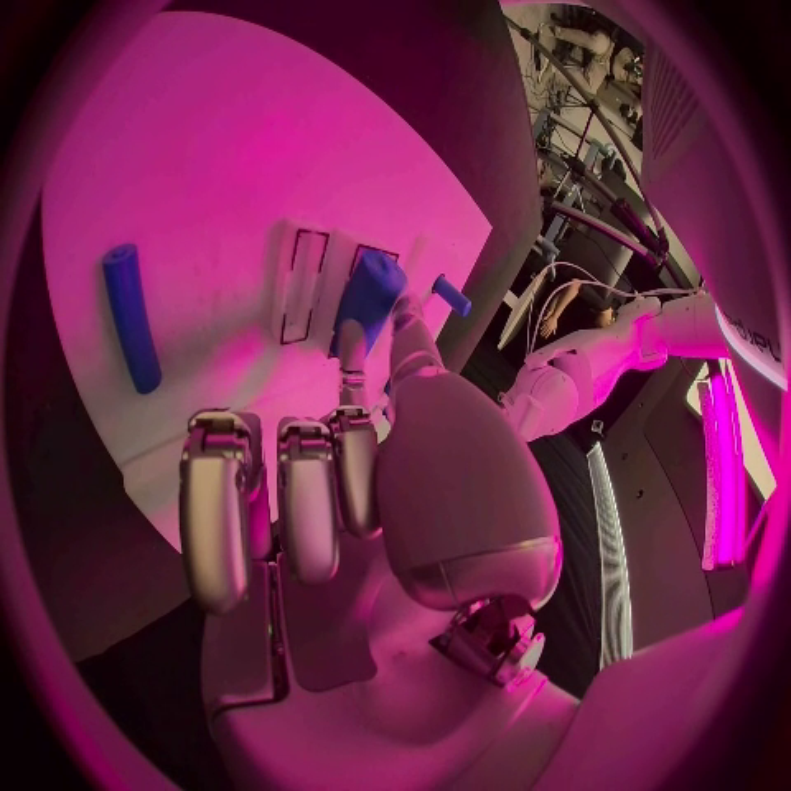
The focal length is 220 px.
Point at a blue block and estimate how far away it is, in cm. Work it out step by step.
Pixel: (368, 297)
Edge pixels: (345, 292), (391, 309)
Apparent size = sqrt((391 - 345)**2 + (309 - 292)**2) = 49 px
Real size ~ 2.9 cm
Distance = focal length * real size / apparent size = 220 * 2.9 / 49 = 13.0 cm
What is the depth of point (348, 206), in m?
0.11
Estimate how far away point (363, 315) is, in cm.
12.9
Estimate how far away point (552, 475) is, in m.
1.39
